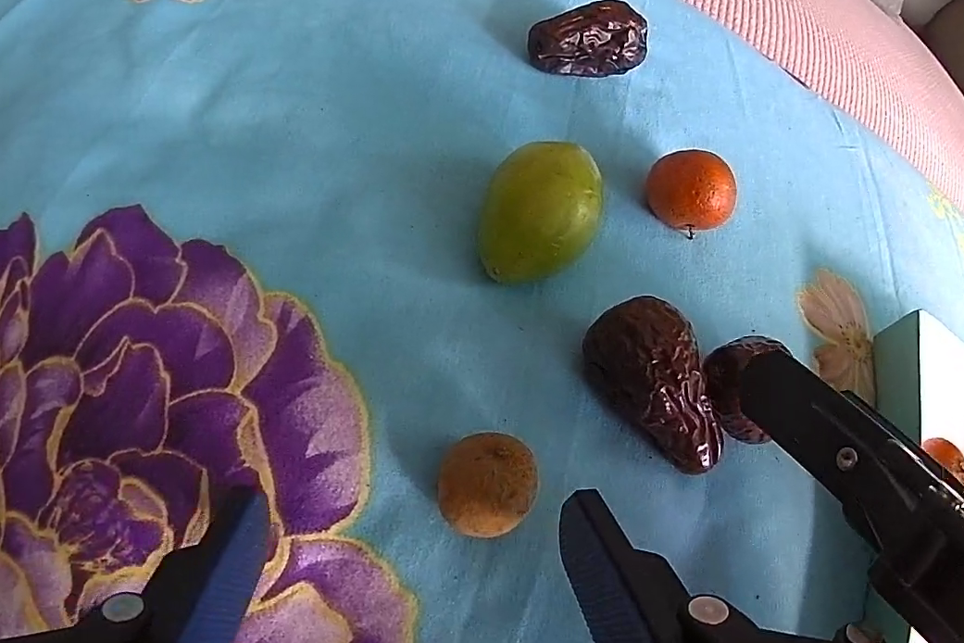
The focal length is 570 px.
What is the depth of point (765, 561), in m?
0.150
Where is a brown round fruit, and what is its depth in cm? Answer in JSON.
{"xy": [490, 476], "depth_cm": 12.6}
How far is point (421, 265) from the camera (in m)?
0.168
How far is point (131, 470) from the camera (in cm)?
12.6
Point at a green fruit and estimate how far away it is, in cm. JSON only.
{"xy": [541, 208], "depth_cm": 15.4}
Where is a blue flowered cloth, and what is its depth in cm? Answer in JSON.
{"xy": [114, 230], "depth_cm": 15.0}
